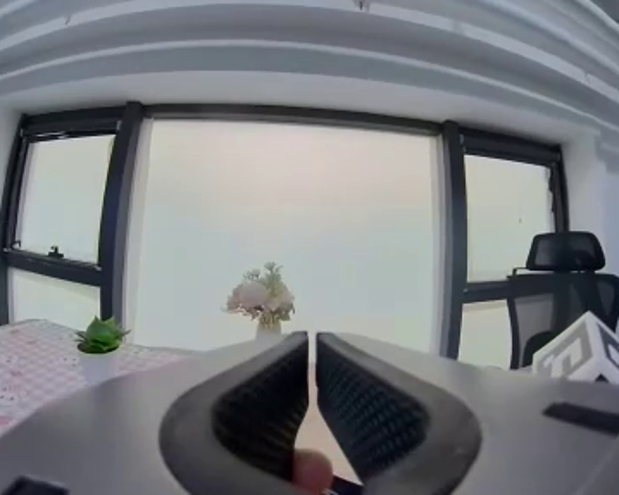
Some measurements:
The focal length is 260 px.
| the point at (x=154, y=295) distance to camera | 47.6 inches |
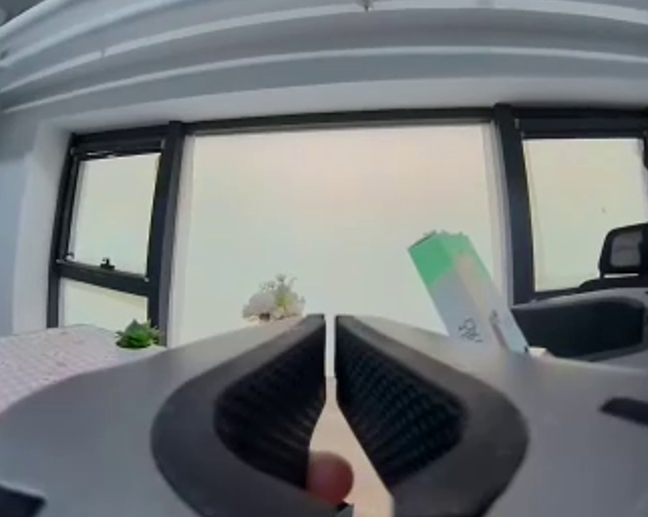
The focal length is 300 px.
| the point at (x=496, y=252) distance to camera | 49.7 inches |
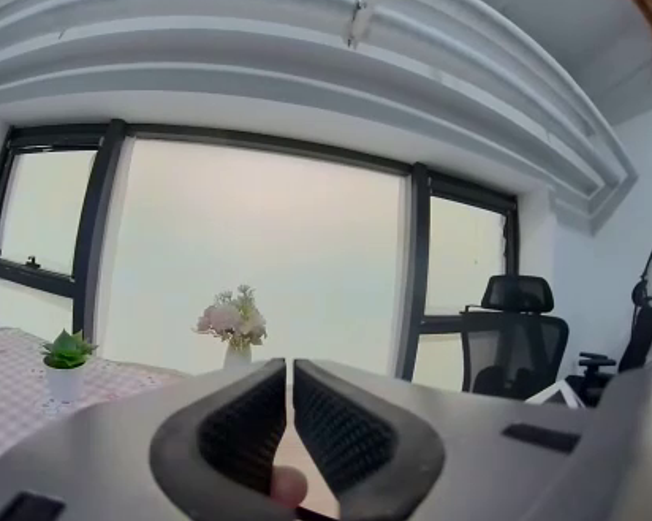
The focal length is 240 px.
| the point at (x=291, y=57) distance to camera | 32.0 inches |
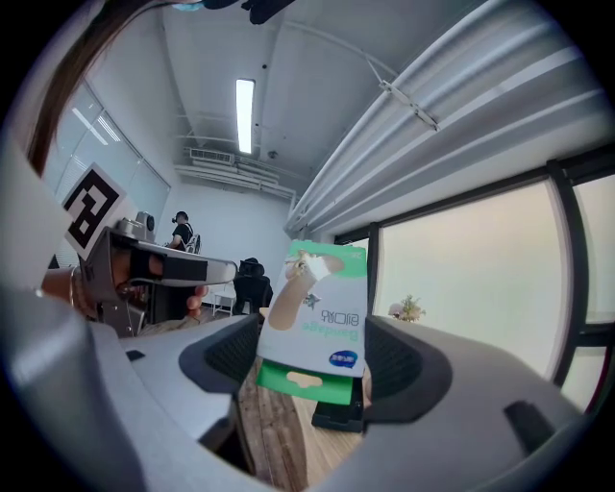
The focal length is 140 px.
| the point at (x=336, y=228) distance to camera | 82.6 inches |
